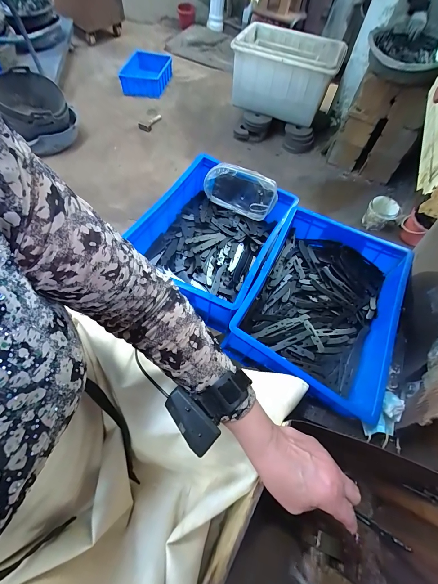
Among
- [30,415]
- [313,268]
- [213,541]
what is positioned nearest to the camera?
[30,415]

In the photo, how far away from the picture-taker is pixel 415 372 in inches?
18.66

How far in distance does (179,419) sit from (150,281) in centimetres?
15.5

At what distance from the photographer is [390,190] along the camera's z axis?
5.957 feet

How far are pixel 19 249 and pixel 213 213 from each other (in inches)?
23.48

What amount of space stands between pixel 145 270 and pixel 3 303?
13.0 cm

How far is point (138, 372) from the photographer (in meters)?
0.373

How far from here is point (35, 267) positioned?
0.205m

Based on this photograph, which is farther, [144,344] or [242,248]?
[242,248]

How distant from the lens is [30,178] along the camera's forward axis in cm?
18.6

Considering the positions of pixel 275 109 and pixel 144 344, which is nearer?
pixel 144 344

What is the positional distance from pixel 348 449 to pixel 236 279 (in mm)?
409

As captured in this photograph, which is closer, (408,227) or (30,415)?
(30,415)

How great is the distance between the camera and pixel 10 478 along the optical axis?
0.188 metres

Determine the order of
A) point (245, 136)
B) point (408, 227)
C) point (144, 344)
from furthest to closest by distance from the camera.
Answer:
point (245, 136), point (408, 227), point (144, 344)

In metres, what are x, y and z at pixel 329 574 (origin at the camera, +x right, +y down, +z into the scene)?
(0.156, 0.398, 0.375)

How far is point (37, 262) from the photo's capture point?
0.666 ft

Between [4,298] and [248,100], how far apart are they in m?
2.704

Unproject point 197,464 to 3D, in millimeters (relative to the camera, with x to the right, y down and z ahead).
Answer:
(-32, 256, 394)

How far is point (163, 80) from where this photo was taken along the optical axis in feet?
6.956

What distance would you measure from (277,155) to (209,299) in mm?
1804

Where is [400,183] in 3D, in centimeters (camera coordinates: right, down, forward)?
(118.6, -71.0, 173.9)

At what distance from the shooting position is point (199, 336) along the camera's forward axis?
30.6 cm
